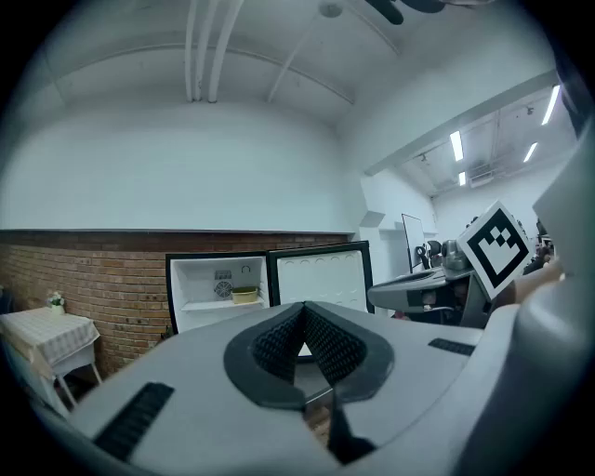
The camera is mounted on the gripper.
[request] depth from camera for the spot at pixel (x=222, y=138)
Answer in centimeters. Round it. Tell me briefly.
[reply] Relative to the camera, the spot at pixel (x=222, y=138) sits at a depth of 102 cm.
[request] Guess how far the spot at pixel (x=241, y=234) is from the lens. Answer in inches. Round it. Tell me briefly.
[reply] The z-distance from the camera to the spot at pixel (x=241, y=234) is 42 in.
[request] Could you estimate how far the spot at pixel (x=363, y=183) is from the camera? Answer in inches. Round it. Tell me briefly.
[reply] In this image, the depth of the spot at pixel (x=363, y=183) is roughly 59 in.
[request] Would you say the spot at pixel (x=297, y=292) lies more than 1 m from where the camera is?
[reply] no
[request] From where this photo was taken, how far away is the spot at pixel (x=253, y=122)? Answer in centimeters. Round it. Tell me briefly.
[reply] The spot at pixel (x=253, y=122) appears at a camera distance of 121 cm.
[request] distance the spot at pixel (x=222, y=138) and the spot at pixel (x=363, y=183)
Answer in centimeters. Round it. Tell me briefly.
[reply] distance from the spot at pixel (x=222, y=138) to the spot at pixel (x=363, y=183) is roughly 154 cm
